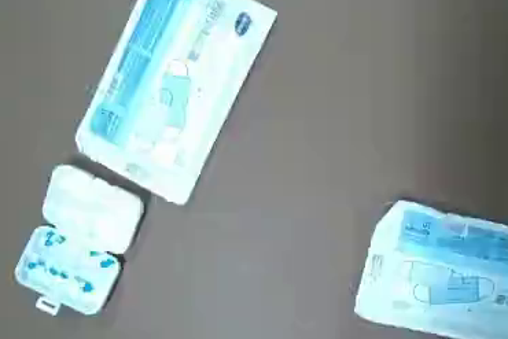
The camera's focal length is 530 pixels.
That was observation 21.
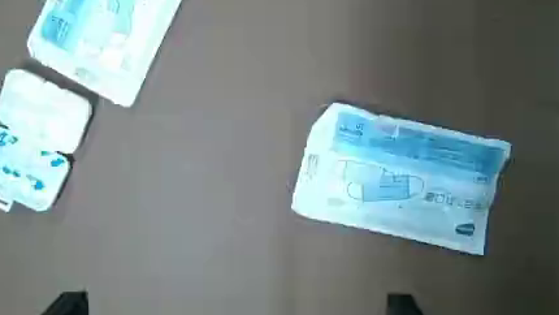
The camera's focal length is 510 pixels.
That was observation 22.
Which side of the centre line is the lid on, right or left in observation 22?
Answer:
left
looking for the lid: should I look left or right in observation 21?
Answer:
left
